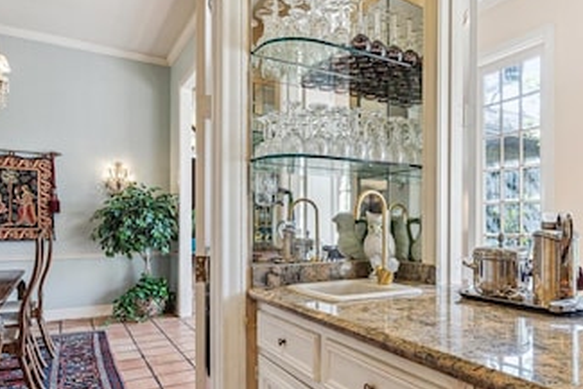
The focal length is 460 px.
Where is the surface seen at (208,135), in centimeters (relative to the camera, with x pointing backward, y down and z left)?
(-181, -21, 28)

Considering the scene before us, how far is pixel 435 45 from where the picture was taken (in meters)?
1.80

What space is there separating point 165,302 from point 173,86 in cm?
260

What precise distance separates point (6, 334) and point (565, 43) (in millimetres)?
3901

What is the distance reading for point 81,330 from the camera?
5011 mm

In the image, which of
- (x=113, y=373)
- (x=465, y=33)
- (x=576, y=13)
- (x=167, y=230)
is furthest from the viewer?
(x=167, y=230)

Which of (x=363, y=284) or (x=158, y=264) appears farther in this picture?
(x=158, y=264)

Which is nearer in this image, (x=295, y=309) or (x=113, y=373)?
(x=295, y=309)

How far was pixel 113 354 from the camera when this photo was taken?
4.09 m

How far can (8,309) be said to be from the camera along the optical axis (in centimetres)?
414

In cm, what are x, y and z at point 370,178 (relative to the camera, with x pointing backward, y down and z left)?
(-203, -7, -37)

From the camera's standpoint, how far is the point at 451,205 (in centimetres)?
176

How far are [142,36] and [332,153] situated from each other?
169 inches

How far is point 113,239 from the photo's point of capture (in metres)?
5.59

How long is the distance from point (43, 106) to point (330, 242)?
4.78 meters

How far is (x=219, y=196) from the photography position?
5.65 feet

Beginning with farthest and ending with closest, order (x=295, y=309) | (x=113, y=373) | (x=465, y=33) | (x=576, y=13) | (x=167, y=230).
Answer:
(x=167, y=230)
(x=113, y=373)
(x=576, y=13)
(x=465, y=33)
(x=295, y=309)

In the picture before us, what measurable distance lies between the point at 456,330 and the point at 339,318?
0.30 metres

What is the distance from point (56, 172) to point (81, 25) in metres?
1.60

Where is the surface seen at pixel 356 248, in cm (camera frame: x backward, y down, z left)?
(-199, 24, -30)

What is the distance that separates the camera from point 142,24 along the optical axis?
517 centimetres

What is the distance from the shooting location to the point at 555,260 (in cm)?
118
